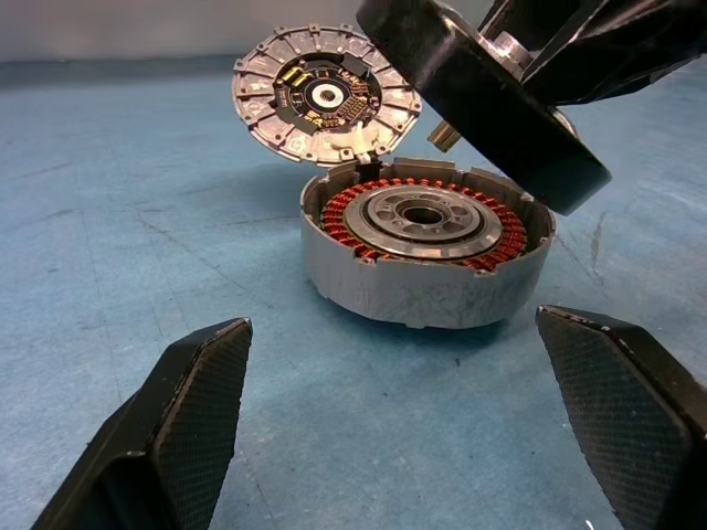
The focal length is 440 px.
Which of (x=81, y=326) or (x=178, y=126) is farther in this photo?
(x=178, y=126)

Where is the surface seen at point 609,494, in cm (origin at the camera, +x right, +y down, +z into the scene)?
(4.6, 4.0, 7.7)

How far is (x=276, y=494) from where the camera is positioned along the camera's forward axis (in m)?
0.11

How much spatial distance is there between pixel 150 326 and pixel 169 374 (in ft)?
0.29

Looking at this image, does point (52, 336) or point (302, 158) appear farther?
point (302, 158)

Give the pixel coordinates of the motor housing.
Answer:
(424, 256)

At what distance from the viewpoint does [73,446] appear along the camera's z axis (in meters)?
0.12

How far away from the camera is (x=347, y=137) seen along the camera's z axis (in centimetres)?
20.3

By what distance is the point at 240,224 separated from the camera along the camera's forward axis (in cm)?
21.1

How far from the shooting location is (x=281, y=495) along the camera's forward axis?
10.8 centimetres

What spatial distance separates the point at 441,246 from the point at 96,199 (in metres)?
0.18

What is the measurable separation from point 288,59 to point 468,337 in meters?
0.16

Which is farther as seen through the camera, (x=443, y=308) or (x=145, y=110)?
(x=145, y=110)

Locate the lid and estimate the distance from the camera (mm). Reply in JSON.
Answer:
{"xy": [327, 98], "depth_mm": 212}

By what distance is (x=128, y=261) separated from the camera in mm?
183

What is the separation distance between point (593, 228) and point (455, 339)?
0.12 meters

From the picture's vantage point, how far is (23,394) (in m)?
0.13

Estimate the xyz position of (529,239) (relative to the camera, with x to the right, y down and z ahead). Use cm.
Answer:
(6.7, -1.1, 16.7)

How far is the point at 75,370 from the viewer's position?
0.14 m
